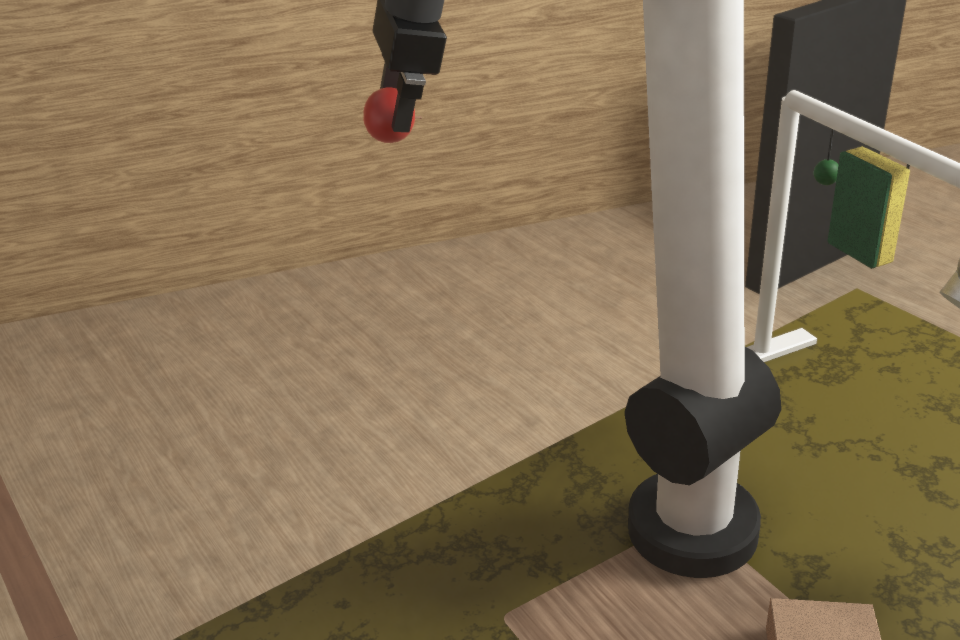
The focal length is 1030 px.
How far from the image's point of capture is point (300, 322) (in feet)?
9.522

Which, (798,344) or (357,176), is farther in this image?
(357,176)

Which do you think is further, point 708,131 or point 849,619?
point 849,619

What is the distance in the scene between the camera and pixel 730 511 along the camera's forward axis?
105.0cm

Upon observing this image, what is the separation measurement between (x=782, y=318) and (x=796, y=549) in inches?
71.40

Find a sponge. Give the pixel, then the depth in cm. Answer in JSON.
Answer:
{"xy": [868, 206], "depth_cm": 106.6}

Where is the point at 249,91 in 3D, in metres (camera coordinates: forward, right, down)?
(2.846, -0.639, -0.634)

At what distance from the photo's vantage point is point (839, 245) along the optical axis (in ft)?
3.686

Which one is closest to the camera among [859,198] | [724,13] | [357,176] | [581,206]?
[724,13]

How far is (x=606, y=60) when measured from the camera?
3119mm

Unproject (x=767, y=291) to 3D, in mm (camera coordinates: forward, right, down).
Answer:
(1298, 364, -36)

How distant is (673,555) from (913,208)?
103.61 inches

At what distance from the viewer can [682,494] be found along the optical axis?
1.022 metres

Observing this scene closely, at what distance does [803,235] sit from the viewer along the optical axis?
2880 mm

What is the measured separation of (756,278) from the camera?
2.887 m

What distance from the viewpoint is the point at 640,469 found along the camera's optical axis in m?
1.186

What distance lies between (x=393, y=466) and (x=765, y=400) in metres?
1.478

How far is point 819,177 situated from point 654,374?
1.498 meters
